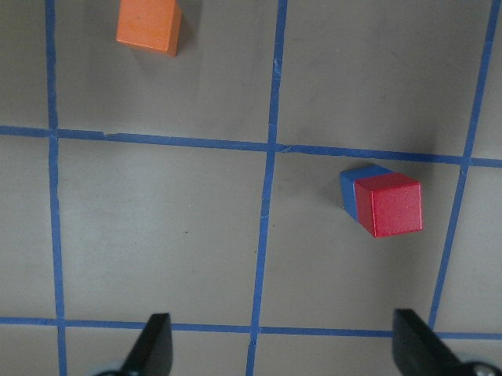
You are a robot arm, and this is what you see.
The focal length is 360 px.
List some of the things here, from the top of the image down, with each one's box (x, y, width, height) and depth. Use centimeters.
- orange cube: [116, 0, 65, 56], 33.8 cm
- blue cube: [340, 165, 52, 57], 40.4 cm
- red cube: [355, 172, 68, 65], 34.4 cm

